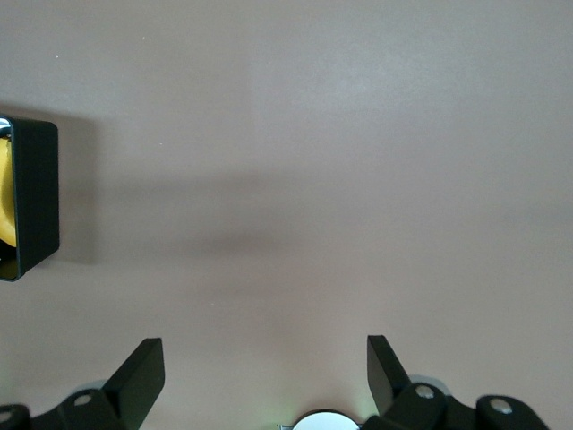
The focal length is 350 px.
Query: Between point <207, 38> and point <314, 260>, which is further from where the shot was taken?
Result: Point <314, 260>
Query: From where this photo was taken, how far away is point <156, 270>, in millimetres?
Result: About 609 mm
Query: Find the depth of point <322, 306>. Give it in millimetres.
Result: About 615 mm
Query: Quick one: depth of point <513, 129>, in millimetres?
Result: About 523 mm
Query: Along the viewing direction, how far away is point <207, 123>, in millimetres?
Result: About 541 mm
Query: Distance of point <73, 122> from the lens, in millimetres?
Result: About 549 mm
